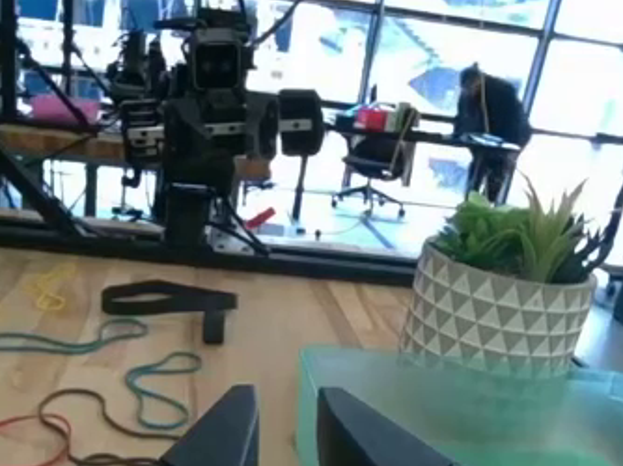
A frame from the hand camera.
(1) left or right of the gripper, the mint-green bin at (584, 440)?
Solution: right
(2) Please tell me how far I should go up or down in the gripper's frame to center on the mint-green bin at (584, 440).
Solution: down: 191 millimeters
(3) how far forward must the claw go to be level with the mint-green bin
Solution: 295 millimeters
